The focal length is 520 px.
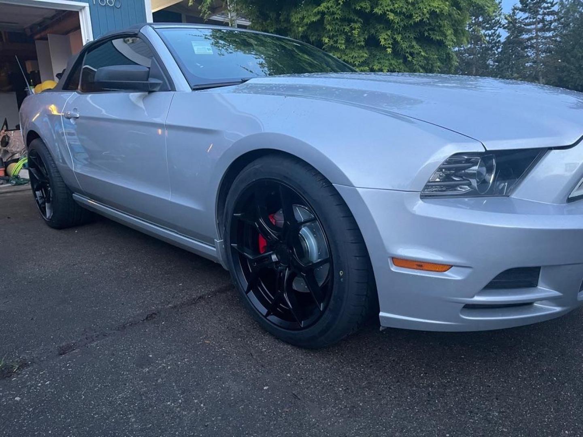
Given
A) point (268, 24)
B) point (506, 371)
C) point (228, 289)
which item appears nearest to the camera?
point (506, 371)

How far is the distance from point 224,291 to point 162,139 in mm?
946

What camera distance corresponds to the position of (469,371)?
2158mm

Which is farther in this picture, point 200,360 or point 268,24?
point 268,24

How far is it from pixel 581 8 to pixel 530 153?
31.1 m

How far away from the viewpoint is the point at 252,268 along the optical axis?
2453mm

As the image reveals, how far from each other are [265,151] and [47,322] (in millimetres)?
1493

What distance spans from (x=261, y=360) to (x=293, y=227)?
0.61m

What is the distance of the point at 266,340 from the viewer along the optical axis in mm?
2449

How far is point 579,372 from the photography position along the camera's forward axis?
6.98 ft

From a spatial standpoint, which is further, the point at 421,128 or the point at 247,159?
the point at 247,159

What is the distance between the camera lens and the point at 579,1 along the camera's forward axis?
27656mm

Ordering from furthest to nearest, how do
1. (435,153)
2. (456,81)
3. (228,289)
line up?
(228,289) → (456,81) → (435,153)

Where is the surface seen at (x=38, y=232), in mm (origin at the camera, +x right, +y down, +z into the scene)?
(-2226, 119, 4535)

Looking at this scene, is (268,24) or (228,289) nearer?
(228,289)

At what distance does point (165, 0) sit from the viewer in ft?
33.4

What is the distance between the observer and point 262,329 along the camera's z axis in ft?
8.40

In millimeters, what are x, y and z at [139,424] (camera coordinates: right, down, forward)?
(-554, 748, 1872)

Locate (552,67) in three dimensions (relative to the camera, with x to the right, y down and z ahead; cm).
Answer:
(1435, -830, 2828)

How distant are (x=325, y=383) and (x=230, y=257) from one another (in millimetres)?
799

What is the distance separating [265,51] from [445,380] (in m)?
2.32

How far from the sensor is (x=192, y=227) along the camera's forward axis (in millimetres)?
2777

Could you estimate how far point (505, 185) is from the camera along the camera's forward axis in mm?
1837
